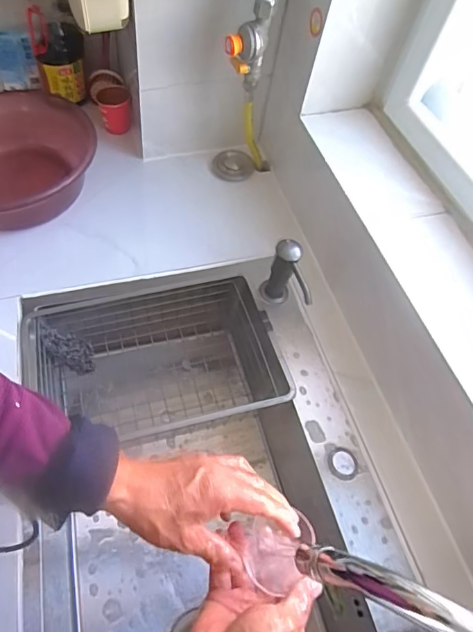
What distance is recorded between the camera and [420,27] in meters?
0.670

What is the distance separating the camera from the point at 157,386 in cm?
92.6

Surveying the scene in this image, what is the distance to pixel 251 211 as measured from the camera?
94.8 cm

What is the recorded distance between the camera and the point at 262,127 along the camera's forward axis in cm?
90.0

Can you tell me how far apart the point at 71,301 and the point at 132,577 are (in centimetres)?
43.8

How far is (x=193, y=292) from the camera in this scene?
31.10 inches

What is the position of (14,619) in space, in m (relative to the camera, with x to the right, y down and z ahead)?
(-0.250, 0.324, 0.530)

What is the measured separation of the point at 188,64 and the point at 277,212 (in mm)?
341

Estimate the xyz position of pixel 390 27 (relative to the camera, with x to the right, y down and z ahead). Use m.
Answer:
(0.235, -0.452, 0.684)

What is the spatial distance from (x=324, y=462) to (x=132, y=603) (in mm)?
374

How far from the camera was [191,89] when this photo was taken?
30.96 inches

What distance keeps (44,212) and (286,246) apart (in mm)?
437

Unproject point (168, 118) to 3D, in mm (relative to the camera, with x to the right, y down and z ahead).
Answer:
(-136, -390, 828)

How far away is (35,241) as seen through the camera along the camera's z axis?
77.2cm

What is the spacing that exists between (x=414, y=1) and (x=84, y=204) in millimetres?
681

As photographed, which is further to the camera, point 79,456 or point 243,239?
point 243,239

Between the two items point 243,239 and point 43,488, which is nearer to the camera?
point 43,488

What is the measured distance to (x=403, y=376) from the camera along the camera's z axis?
0.705 m

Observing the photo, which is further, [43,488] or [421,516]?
[421,516]

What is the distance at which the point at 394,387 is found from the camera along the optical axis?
70.7 cm

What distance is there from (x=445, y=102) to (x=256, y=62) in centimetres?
30.2

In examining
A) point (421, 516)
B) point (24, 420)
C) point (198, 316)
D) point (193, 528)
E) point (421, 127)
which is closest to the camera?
point (24, 420)

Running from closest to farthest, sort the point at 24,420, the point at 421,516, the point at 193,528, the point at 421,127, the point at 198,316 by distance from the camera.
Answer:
the point at 24,420 < the point at 193,528 < the point at 421,516 < the point at 421,127 < the point at 198,316
